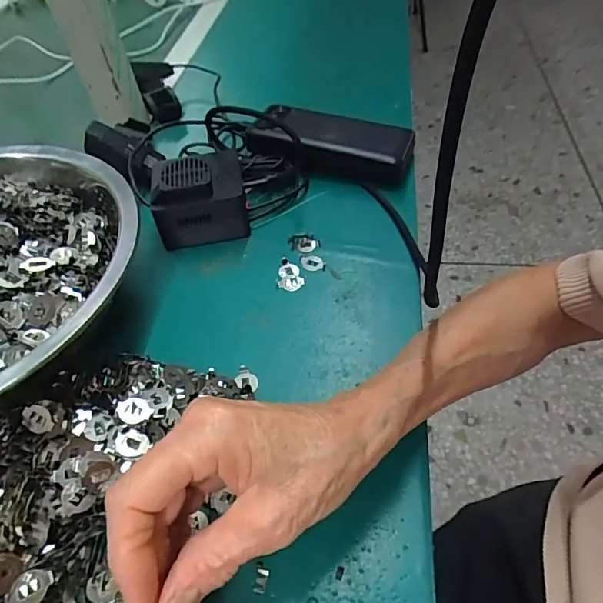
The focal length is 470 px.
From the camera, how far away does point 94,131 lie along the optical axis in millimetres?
432

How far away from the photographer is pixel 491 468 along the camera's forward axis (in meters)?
1.00

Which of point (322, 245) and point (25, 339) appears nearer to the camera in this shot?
point (25, 339)

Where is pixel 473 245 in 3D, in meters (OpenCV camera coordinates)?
(0.536, -0.174, 1.466)

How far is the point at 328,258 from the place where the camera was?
385 mm

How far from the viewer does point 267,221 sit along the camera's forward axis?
42.6 centimetres

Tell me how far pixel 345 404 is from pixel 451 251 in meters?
1.33

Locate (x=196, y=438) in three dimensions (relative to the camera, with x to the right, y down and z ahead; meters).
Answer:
(-0.040, 0.053, 0.180)

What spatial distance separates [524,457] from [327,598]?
93.3 centimetres

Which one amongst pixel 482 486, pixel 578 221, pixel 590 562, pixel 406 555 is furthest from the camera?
pixel 578 221

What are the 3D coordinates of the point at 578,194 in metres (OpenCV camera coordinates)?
(0.928, -0.357, 1.579)

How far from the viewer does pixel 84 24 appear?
442mm

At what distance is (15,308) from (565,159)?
188.0cm

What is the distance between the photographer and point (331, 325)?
13.48 inches

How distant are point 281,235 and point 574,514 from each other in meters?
0.33

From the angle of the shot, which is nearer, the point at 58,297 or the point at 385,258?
the point at 58,297

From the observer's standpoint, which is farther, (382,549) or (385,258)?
(385,258)

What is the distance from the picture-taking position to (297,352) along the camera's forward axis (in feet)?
1.08

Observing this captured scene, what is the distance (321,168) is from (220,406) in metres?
0.32

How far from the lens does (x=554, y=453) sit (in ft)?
3.39

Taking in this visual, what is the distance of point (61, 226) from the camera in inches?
13.41

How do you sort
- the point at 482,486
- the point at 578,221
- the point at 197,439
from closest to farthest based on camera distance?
the point at 197,439
the point at 482,486
the point at 578,221

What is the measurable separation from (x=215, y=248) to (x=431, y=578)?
28.8 cm
